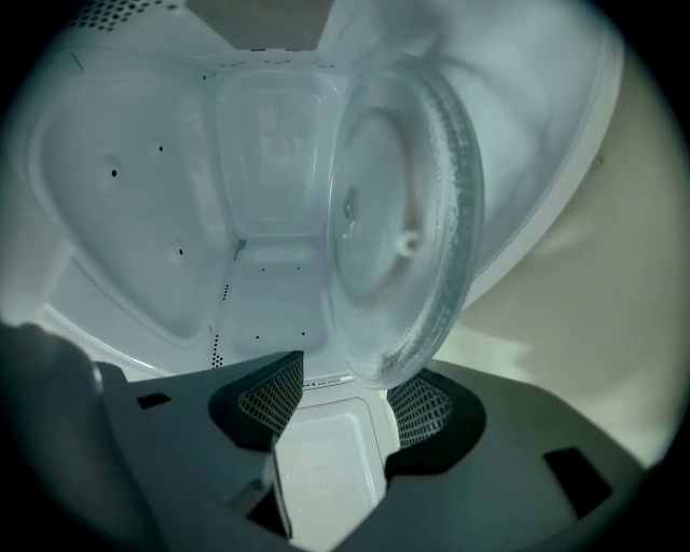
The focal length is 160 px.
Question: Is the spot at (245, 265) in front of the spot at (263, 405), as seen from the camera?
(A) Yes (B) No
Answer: (B) No

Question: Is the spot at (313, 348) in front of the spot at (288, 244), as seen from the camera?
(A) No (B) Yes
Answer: (B) Yes

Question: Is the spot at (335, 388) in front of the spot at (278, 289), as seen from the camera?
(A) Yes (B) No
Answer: (A) Yes

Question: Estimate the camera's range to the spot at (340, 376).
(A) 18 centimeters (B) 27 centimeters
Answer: (A) 18 centimeters

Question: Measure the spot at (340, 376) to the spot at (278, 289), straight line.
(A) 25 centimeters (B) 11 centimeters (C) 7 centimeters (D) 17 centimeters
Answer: (D) 17 centimeters

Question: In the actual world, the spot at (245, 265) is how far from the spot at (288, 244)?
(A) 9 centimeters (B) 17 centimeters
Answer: (A) 9 centimeters

